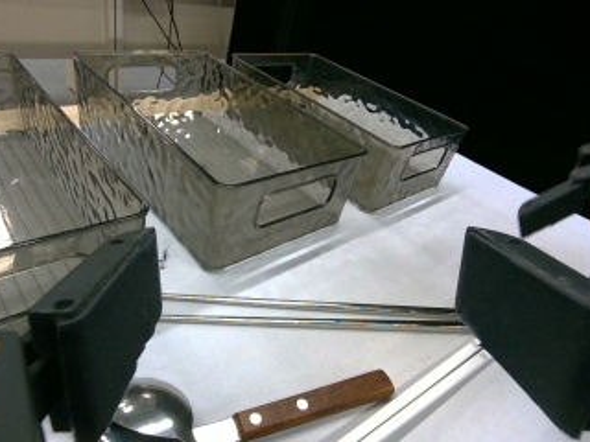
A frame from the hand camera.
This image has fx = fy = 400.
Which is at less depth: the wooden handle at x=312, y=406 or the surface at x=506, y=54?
the wooden handle at x=312, y=406
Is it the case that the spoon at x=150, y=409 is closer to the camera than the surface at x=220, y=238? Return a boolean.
true
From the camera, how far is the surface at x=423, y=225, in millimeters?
418 millimeters
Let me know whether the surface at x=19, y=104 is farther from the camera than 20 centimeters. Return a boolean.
true
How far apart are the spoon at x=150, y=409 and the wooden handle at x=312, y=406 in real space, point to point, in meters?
0.08 meters
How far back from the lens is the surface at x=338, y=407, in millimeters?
220 millimeters
